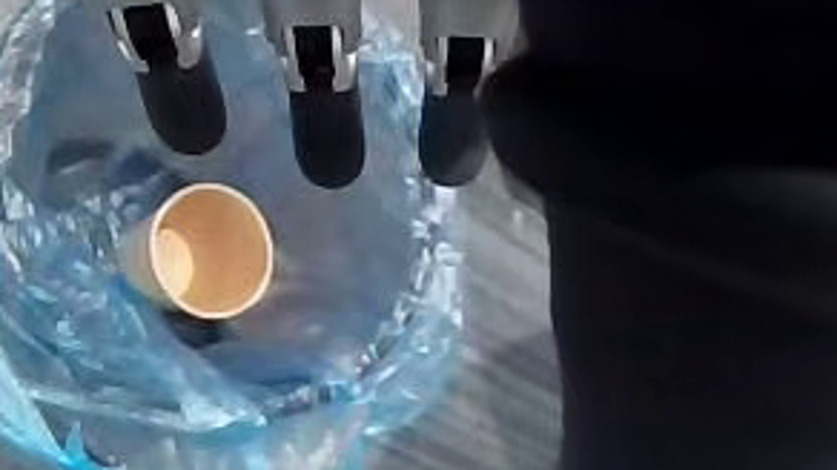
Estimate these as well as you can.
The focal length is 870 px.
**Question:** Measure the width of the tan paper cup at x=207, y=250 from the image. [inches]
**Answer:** 3.0 in

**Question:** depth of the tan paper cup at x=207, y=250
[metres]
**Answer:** 0.550 m

